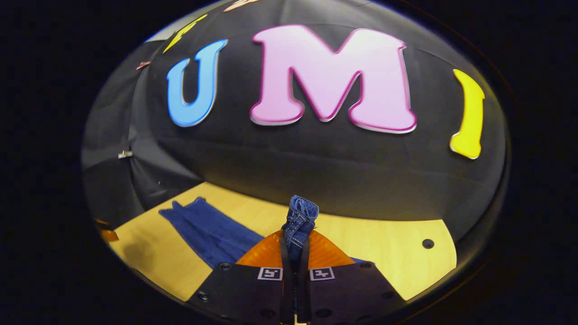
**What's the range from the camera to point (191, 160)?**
20.6 in

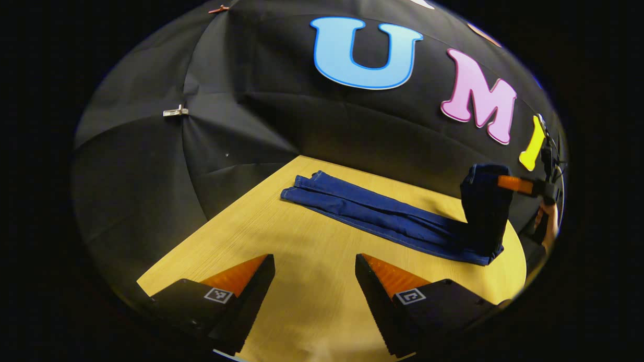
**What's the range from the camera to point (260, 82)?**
18.0 in

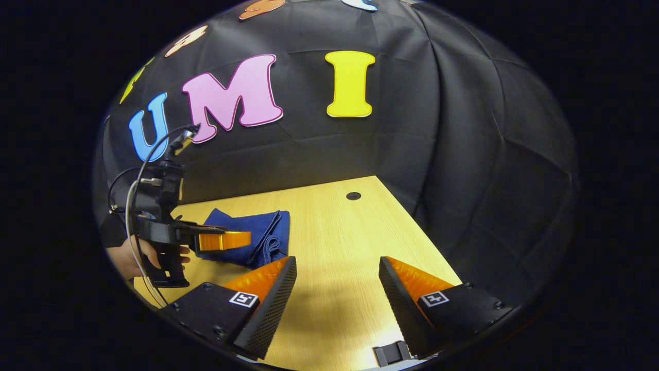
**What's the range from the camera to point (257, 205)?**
24.8 in

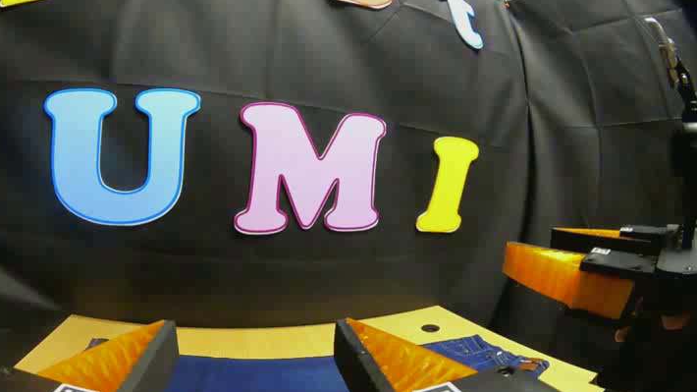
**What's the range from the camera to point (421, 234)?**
32.3 in

